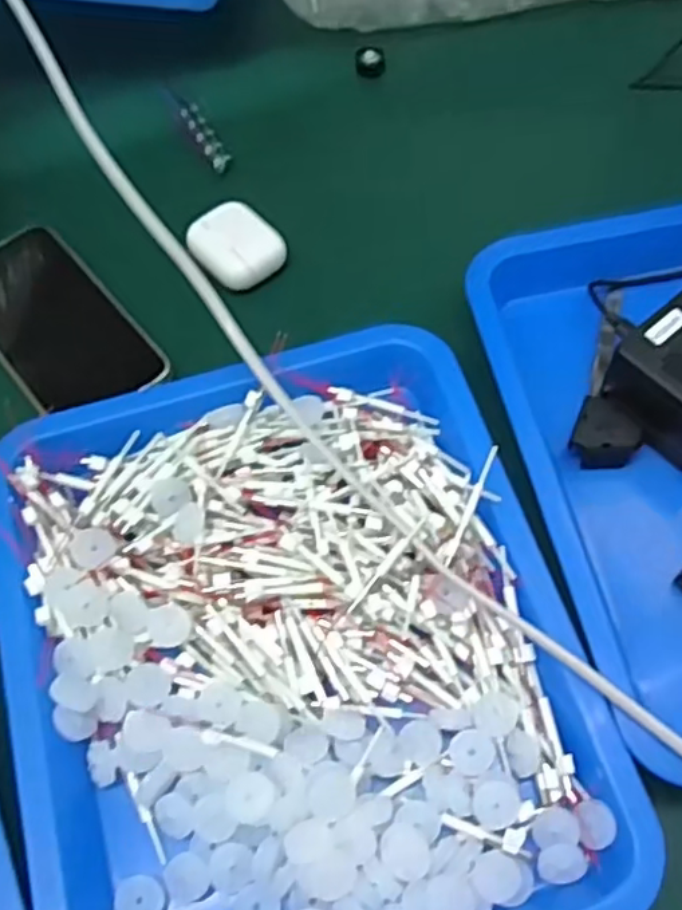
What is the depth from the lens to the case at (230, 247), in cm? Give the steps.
Opposite edges: (205, 213), (269, 279)
True size across the line of sight ≈ 5.9 cm
Size in the image = √((269 − 205)² + (279 − 213)²) = 92 px
Focal length ≈ 770 px
Distance from the camera = focal length × true size / size in the image = 770 × 5.9 / 92 = 49.4 cm
